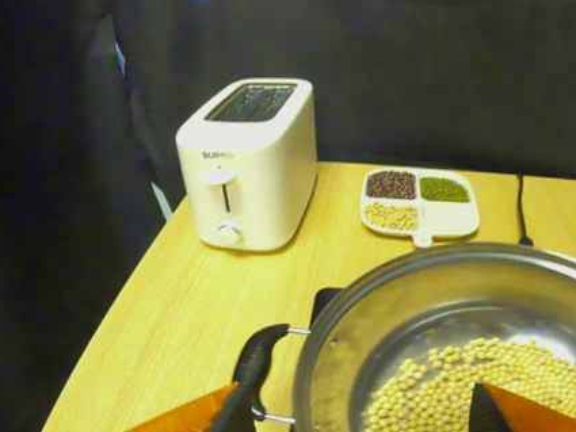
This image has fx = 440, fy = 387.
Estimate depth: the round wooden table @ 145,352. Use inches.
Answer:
15.4
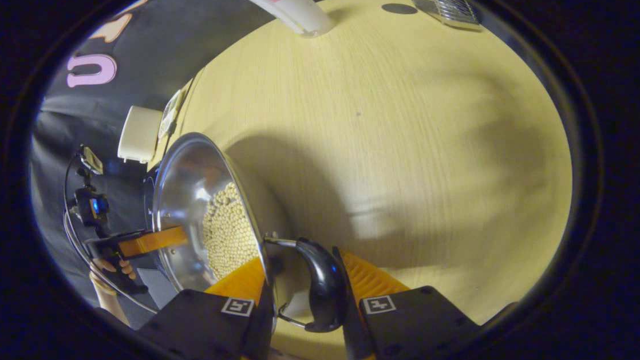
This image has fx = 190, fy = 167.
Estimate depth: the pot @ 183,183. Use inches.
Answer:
8.6
